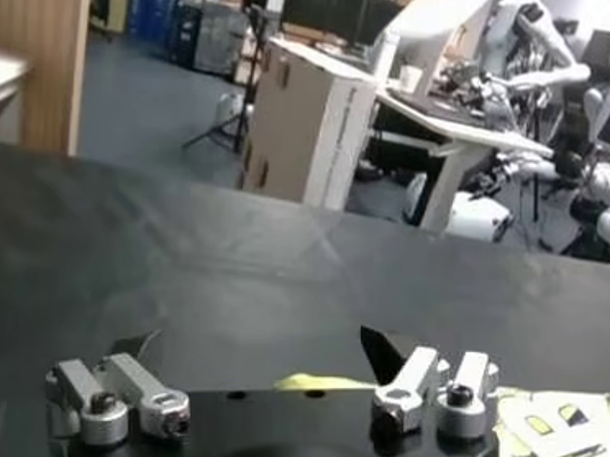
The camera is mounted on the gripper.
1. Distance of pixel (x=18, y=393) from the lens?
Pixel (x=18, y=393) lies at roughly 26.9 cm from the camera.
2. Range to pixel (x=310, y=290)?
The estimated depth of pixel (x=310, y=290) from the camera is 45.9 cm.
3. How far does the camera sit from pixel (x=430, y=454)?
The estimated depth of pixel (x=430, y=454) from the camera is 15.8 cm.
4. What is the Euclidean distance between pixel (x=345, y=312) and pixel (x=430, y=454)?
Going straight from pixel (x=345, y=312) to pixel (x=430, y=454) covers 28.4 cm.
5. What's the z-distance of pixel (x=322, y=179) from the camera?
The image puts pixel (x=322, y=179) at a depth of 128.9 cm.
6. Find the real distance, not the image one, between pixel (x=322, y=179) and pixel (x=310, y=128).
The distance from pixel (x=322, y=179) to pixel (x=310, y=128) is 12.4 cm.
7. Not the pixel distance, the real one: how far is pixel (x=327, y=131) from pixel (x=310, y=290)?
distance from pixel (x=327, y=131) to pixel (x=310, y=290) is roughly 82.9 cm
